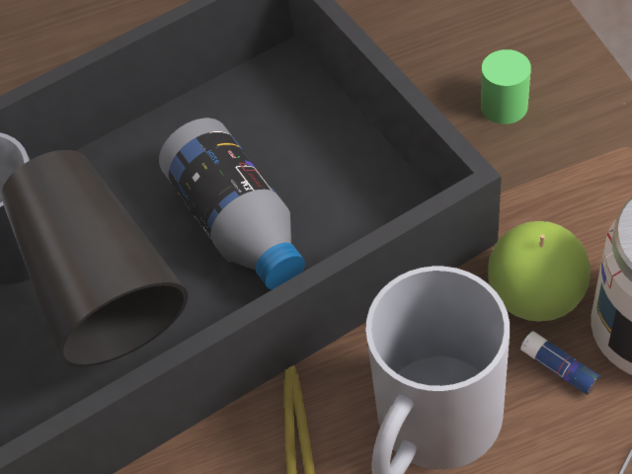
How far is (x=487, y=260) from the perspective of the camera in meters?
0.748

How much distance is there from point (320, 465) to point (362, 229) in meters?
0.173

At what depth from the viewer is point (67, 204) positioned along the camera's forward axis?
650 millimetres

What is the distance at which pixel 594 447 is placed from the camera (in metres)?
0.666

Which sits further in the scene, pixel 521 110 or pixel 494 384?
pixel 521 110

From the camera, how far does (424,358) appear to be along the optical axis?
707 millimetres

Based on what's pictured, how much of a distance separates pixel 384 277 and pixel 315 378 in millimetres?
78

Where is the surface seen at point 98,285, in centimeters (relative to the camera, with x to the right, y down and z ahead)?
(-12.1, 2.7, 62.0)

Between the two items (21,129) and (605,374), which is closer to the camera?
(605,374)

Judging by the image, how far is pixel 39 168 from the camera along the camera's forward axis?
66.5cm

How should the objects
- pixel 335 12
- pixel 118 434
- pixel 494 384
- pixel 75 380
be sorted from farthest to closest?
1. pixel 335 12
2. pixel 75 380
3. pixel 118 434
4. pixel 494 384

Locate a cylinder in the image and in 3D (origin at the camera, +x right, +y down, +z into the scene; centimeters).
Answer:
(505,86), at (13.2, -10.5, 77.9)

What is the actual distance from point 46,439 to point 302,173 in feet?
0.911

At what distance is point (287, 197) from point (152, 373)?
199 mm

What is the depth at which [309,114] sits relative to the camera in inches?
32.78

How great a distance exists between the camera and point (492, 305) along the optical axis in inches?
24.36

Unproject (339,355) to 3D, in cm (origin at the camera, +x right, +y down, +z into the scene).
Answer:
(1.5, 7.6, 71.9)

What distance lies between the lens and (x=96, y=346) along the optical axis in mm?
680

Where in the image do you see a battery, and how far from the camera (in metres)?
[560,362], 0.685 metres
